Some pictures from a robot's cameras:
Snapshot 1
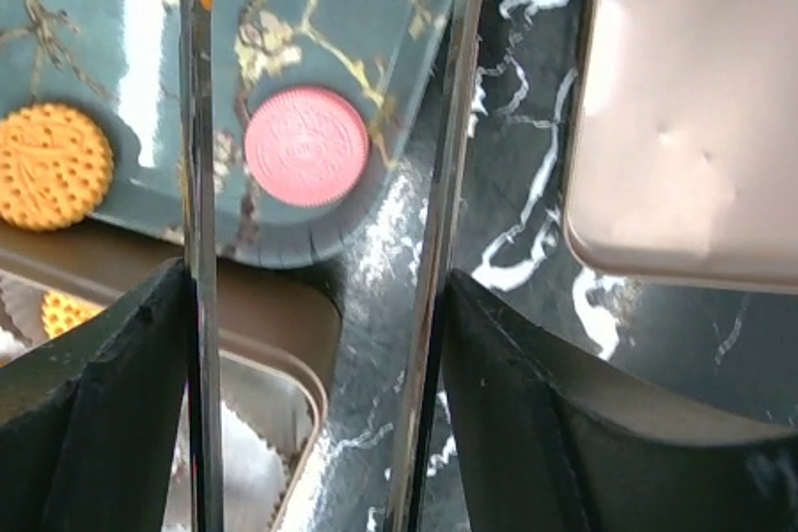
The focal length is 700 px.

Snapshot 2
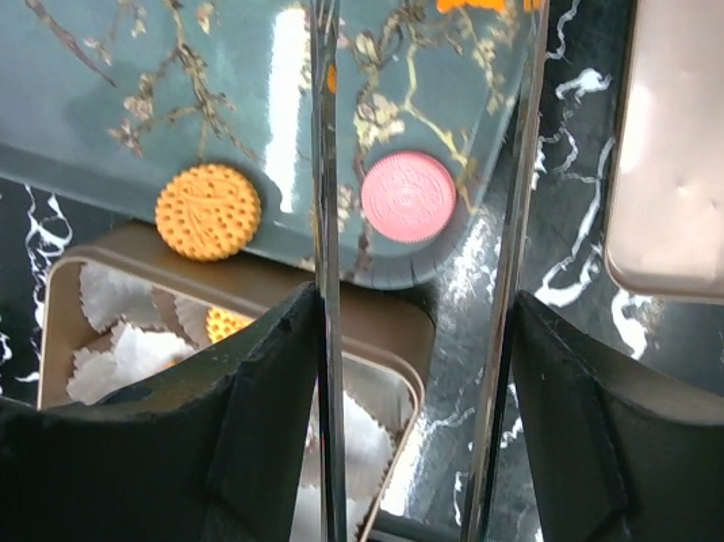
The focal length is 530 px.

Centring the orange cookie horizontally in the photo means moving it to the right.
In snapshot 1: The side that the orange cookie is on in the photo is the left.
